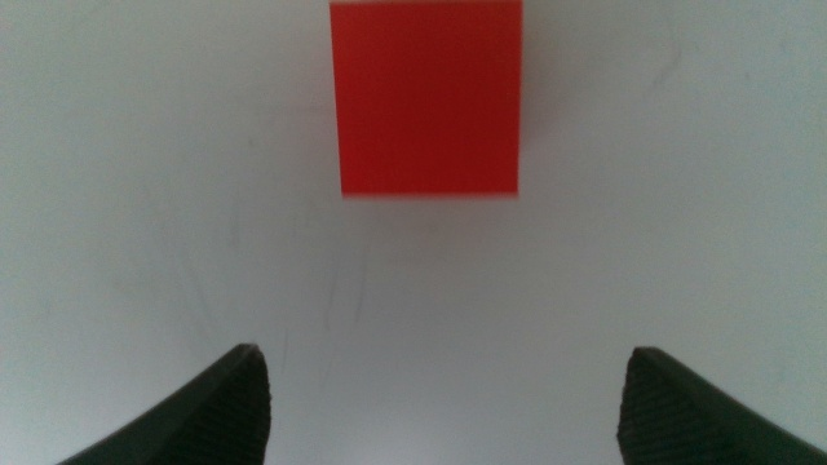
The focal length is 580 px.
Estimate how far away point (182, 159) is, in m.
0.209
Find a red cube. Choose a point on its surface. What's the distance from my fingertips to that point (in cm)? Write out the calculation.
Where the fingertips would meet: at (440, 392), depth ≈ 11.9 cm
Red cube: at (427, 53), depth ≈ 14.6 cm
Forward = object depth − fingertip depth = 14.6 − 11.9 = 2.7 cm
Right of the fingertips ≈ -0.2 cm
Down from the fingertips ≈ -7.8 cm
Total distance = √(forward² + right² + down²) = √(2.7² + (-0.2)² + (-7.8)²) = 8.3 cm
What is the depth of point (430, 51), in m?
0.146
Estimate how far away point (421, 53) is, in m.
0.146
